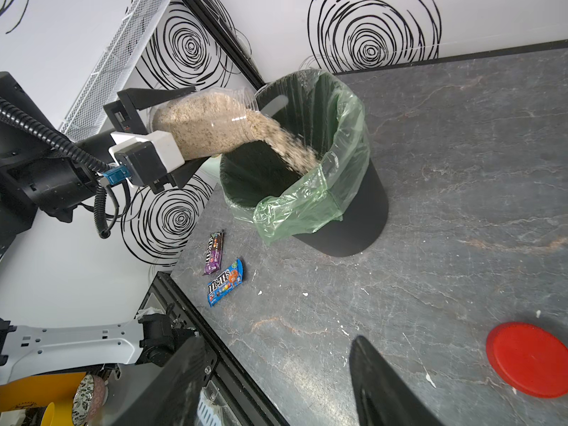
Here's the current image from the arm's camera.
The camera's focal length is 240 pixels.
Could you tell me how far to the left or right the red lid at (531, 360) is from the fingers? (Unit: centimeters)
From here, 27.7 cm right.
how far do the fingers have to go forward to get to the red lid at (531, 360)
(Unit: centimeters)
Roughly 10.6 cm.
